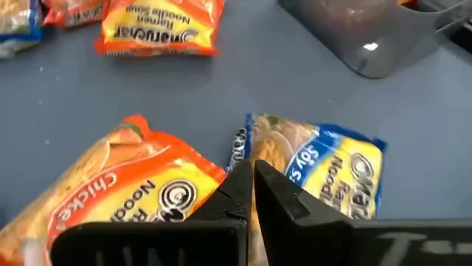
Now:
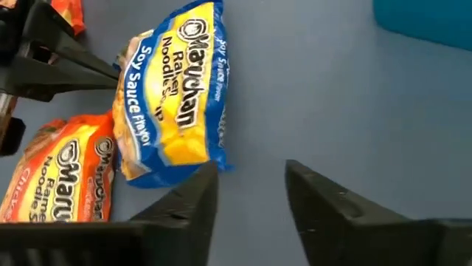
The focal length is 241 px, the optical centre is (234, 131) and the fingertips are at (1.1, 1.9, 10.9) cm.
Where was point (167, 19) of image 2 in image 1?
[327, 128]
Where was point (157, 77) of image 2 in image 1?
[314, 190]
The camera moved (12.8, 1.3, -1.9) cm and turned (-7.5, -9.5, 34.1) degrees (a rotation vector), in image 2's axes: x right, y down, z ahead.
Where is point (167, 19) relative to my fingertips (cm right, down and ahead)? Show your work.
In image 1: (327, 128)
Lens distortion: small
Corrected for the turn = (327, 128) rotated by (7.5, 9.5, -34.1) degrees = (347, 27)
Shift in x = 347 - 167 = 180 px
Pixels from centre = 347 - 234 = 113 px
Depth = (focal length * move right - pixels from centre * move ahead) / shift = (241 * 12.8 - 113 * (-1.9)) / 180 = (3084.8 - (-214.7)) / 180 = 3299.5 / 180 = 18.3 cm
Right of the camera = (x - centre x) * depth / focal length = (167 - 234) * 18.3 / 241 = -5.1 cm
Down from the camera = (y - centre y) * depth / focal length = (19 - 131) * 18.3 / 241 = -8.5 cm
From the fingertips = (right, down, depth) - fingertips = (-5.1, -8.5, 18.3) - (1.1, 1.9, 10.9) = (-6.2, -10.4, 7.4) cm
Would closing now pinch that exact spot? no
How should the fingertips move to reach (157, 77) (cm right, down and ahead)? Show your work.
In image 1: (314, 190)
Lens distortion: small
Corrected for the turn = (314, 190) rotated by (7.5, 9.5, -34.1) degrees = (370, 92)
Shift in x = 370 - 157 = 213 px
Pixels from centre = 370 - 234 = 136 px
Depth = (focal length * move right - pixels from centre * move ahead) / shift = (241 * 12.8 - 136 * (-1.9)) / 213 = (3084.8 - (-258.4)) / 213 = 3343.2 / 213 = 15.7 cm
Right of the camera = (x - centre x) * depth / focal length = (157 - 234) * 15.7 / 241 = -5.0 cm
Down from the camera = (y - centre y) * depth / focal length = (77 - 131) * 15.7 / 241 = -3.5 cm
From the fingertips = (right, down, depth) - fingertips = (-5.0, -3.5, 15.7) - (1.1, 1.9, 10.9) = (-6.1, -5.4, 4.8) cm
Would closing now pinch that exact spot? no
